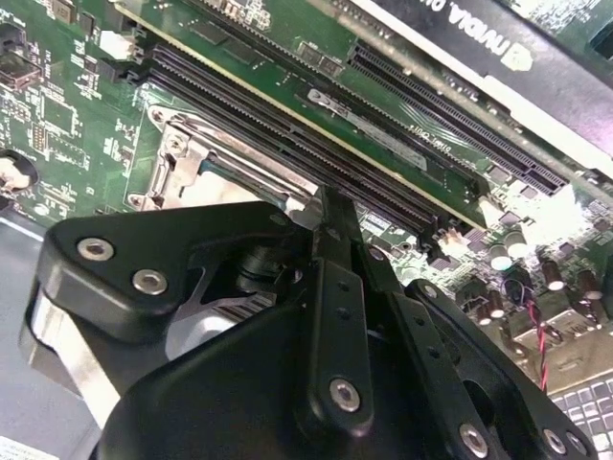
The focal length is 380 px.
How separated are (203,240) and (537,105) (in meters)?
0.073

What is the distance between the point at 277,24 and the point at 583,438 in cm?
14.6

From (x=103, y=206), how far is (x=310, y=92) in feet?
0.478

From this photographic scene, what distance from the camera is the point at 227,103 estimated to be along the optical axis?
0.511ft

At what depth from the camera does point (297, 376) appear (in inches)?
2.69

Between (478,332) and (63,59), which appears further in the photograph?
(63,59)

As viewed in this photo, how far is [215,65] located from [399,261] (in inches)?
4.88

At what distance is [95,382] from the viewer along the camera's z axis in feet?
0.216

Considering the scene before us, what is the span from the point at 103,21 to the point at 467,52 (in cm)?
14.3

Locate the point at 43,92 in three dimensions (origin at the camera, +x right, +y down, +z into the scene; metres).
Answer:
(-0.120, -0.062, 0.172)

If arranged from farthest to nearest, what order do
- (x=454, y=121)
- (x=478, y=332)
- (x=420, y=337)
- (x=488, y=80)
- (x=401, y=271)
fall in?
(x=401, y=271) → (x=454, y=121) → (x=478, y=332) → (x=420, y=337) → (x=488, y=80)

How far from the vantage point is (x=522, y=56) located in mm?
61

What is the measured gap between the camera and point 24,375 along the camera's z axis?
186mm

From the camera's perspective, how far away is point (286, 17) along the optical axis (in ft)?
0.427

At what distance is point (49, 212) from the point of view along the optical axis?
0.738 feet

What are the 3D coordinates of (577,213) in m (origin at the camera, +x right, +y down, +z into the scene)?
(0.110, -0.006, 0.151)

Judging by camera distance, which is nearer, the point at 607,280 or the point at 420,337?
the point at 420,337

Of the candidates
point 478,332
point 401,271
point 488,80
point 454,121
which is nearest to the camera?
point 488,80

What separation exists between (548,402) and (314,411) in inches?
2.53

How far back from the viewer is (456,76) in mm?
66

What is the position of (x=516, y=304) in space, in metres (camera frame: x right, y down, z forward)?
(0.092, 0.033, 0.164)

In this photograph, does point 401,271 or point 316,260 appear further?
point 401,271

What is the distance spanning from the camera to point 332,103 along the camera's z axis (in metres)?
0.130
